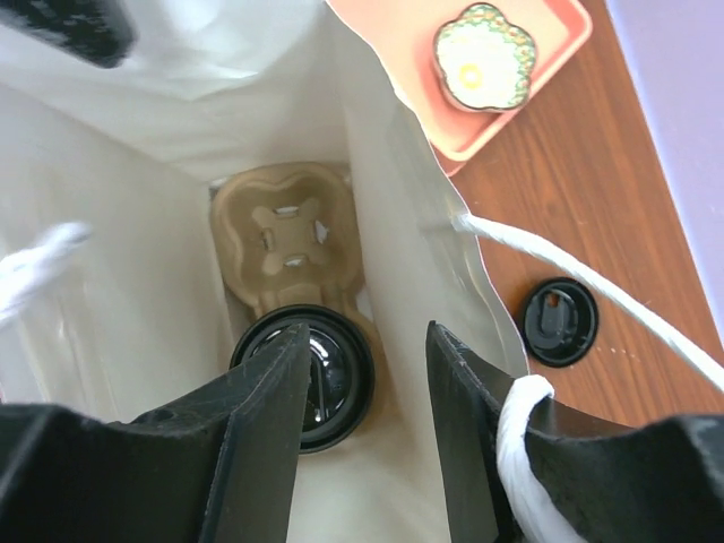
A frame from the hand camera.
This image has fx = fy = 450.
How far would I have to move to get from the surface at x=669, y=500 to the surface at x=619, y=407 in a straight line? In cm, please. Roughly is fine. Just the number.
52
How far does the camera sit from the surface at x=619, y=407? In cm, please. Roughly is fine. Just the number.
48
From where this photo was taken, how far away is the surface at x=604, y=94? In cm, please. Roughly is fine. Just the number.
49
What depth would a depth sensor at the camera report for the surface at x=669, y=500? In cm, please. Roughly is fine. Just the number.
4
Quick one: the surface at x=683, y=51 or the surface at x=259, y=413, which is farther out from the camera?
surface at x=683, y=51
